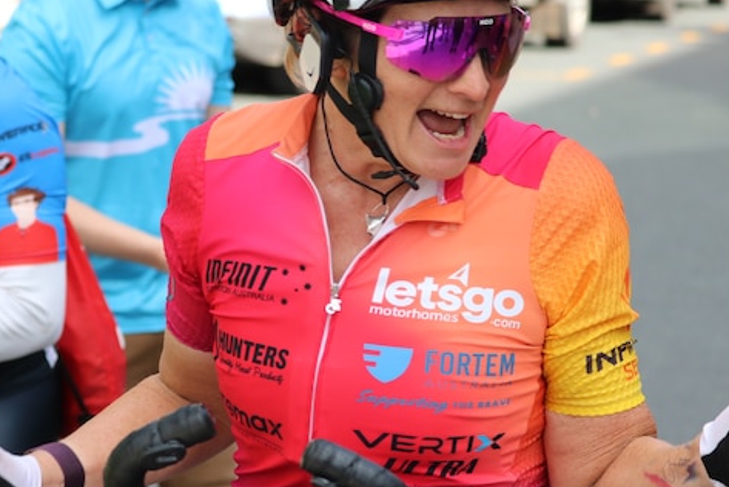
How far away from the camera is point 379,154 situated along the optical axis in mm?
2500

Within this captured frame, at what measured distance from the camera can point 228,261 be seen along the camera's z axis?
8.49 feet

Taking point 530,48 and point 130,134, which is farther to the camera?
point 530,48

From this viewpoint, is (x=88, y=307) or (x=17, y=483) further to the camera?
(x=88, y=307)

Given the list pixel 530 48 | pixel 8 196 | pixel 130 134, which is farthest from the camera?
pixel 530 48

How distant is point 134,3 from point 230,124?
2040 millimetres

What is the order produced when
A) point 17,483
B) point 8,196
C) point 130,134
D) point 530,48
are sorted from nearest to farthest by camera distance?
point 17,483
point 8,196
point 130,134
point 530,48

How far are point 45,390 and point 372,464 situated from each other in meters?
1.97

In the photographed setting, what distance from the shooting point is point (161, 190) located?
468cm

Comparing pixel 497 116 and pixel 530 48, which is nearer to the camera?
pixel 497 116

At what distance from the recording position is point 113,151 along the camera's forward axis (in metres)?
4.62

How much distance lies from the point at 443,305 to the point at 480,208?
6.0 inches

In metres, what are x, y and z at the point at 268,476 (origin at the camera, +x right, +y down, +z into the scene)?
(-0.14, 0.35, 2.59)

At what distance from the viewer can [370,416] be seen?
2.45 metres

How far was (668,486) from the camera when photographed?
2.38 meters

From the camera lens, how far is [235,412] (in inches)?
103

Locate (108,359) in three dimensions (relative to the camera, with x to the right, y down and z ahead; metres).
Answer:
(-0.57, 0.26, 3.90)

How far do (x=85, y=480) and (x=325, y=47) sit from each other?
740 mm

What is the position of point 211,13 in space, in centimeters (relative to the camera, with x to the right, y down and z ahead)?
(-43, -65, 494)

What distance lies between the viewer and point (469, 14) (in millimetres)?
2460

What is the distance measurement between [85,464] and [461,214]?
681 millimetres

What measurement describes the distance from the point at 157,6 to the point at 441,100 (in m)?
2.43

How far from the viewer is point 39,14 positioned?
4582 millimetres
